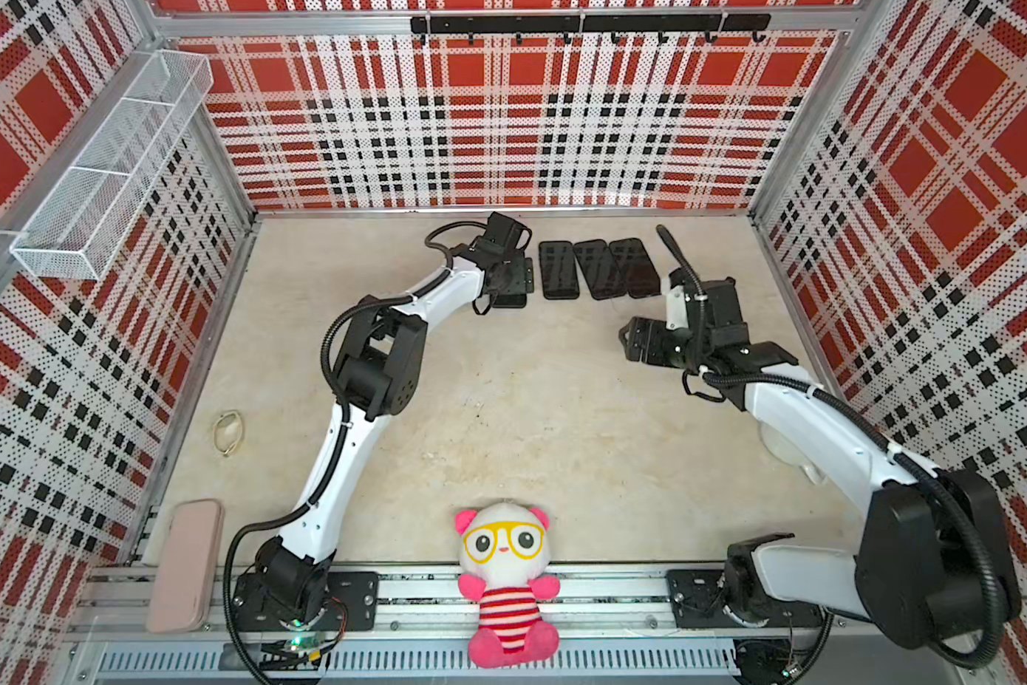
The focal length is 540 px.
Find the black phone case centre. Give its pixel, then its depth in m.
(558, 258), 1.131 m
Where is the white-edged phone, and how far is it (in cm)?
(635, 264), 115.7 cm
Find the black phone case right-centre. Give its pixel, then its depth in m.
(598, 262), 1.121 m
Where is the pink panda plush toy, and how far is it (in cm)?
(505, 544), 72.2 cm
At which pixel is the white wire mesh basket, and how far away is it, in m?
(75, 232), 0.693 m
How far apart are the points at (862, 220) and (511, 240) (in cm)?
61.9
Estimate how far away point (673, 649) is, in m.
0.713
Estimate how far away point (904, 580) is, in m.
0.415
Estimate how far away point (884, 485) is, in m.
0.441
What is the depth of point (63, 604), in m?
0.724
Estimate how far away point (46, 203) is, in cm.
65.8
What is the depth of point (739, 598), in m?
0.677
